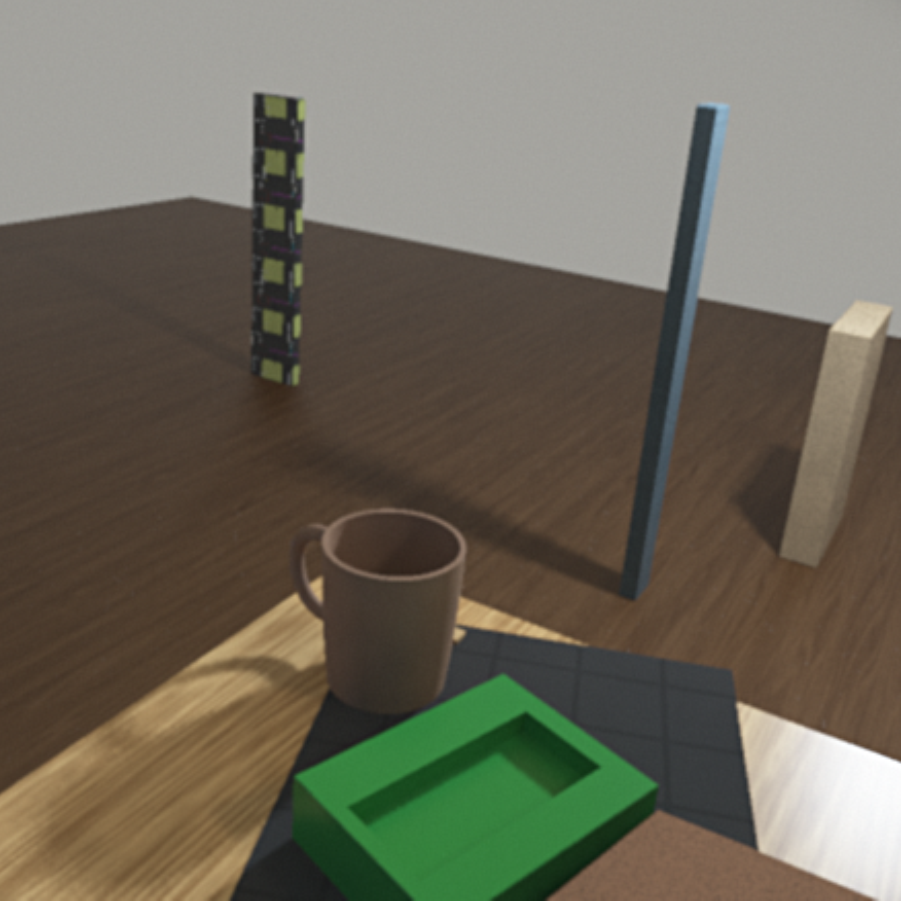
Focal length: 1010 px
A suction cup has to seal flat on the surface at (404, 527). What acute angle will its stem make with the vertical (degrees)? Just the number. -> 89
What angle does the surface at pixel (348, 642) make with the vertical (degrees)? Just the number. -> 4
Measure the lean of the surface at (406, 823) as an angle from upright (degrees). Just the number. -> 90
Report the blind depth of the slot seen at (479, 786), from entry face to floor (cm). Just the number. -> 1.3
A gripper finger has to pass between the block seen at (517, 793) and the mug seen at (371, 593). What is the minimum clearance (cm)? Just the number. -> 3.6
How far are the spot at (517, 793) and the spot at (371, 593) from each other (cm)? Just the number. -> 12.7
